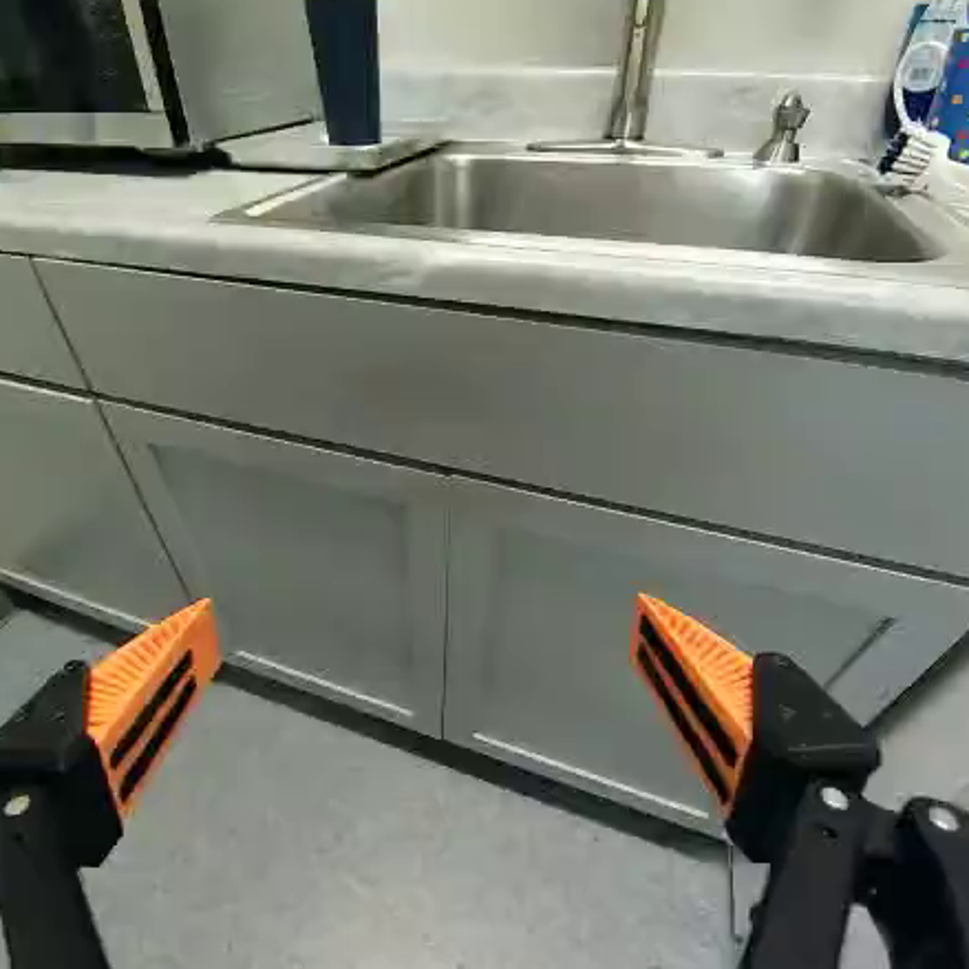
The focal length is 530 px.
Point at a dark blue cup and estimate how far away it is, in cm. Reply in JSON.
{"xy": [345, 69], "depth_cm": 64.5}
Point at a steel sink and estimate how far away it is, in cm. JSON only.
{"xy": [689, 206], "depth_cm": 69.7}
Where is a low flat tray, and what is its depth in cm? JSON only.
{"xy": [274, 148], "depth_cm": 67.7}
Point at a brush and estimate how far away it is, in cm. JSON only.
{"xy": [919, 153], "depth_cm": 48.4}
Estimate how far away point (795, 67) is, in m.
0.697
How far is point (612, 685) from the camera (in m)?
0.649
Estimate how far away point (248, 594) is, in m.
0.822
